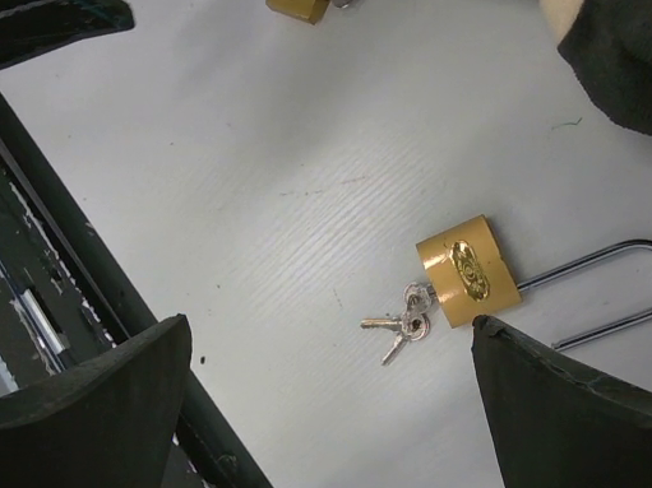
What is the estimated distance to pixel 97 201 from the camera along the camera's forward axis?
1.413 ft

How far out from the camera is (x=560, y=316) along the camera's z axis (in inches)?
11.25

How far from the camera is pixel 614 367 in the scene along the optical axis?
273mm

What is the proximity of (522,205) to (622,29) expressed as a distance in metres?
0.110

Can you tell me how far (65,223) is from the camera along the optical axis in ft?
1.489

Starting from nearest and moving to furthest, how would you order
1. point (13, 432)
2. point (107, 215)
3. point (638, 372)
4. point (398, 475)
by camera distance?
point (13, 432) < point (638, 372) < point (398, 475) < point (107, 215)

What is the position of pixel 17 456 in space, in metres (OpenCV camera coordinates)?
(-0.042, 0.029, 0.067)

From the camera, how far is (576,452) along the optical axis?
0.273 feet

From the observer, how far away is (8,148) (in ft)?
1.593

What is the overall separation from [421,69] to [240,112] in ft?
0.451

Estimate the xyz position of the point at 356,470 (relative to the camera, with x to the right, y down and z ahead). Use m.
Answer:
(0.021, 0.153, 0.328)

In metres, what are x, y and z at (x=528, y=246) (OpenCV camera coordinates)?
(0.121, 0.002, 0.295)

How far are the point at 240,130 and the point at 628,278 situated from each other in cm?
27.7

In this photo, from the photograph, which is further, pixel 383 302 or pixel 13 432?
pixel 383 302

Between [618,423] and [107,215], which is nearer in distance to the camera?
[618,423]

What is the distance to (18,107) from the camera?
47.5 centimetres

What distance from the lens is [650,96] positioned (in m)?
0.219

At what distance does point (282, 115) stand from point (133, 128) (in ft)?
0.456

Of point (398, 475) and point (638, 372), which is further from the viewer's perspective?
point (398, 475)

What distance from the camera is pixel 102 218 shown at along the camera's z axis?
1.401 feet

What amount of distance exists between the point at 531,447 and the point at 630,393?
0.085 feet

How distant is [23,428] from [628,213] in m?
0.300

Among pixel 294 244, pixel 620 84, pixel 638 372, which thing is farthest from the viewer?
pixel 294 244
